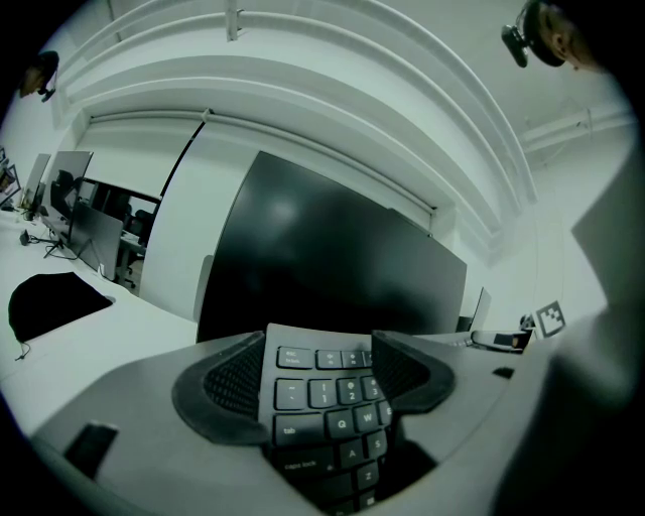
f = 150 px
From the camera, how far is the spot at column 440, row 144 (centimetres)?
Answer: 72.0 cm
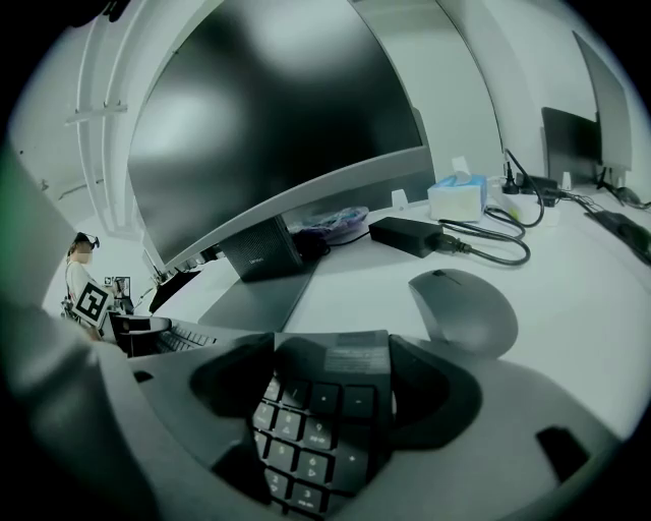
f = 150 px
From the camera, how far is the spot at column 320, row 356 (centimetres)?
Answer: 9.0 cm
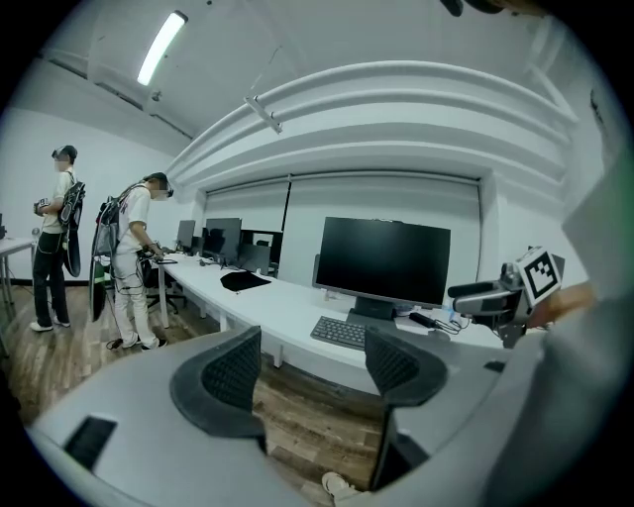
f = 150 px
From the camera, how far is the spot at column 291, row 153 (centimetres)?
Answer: 131.7 cm
